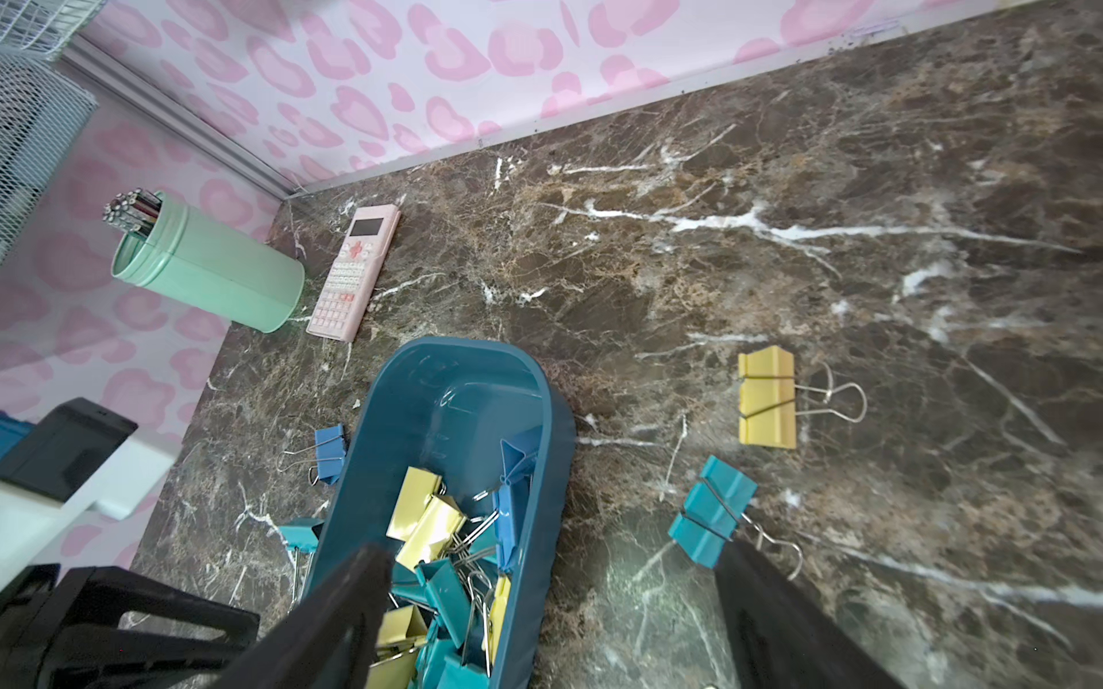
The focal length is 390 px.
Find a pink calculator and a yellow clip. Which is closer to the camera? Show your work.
Pink calculator: at (350, 281), depth ≈ 45.3 cm
Yellow clip: at (419, 484), depth ≈ 30.7 cm
Depths: 30.7 < 45.3
Closer: yellow clip
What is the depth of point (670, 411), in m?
0.254
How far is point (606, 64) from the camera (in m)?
0.365
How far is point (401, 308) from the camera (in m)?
0.420
